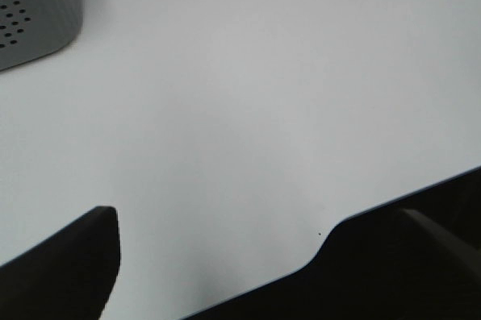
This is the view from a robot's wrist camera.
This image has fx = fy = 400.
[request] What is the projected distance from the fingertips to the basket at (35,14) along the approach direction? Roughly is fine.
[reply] Approx. 26 centimetres
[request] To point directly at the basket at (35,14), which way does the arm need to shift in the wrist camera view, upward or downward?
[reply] Up
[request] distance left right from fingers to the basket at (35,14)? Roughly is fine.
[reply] 19 centimetres to the left
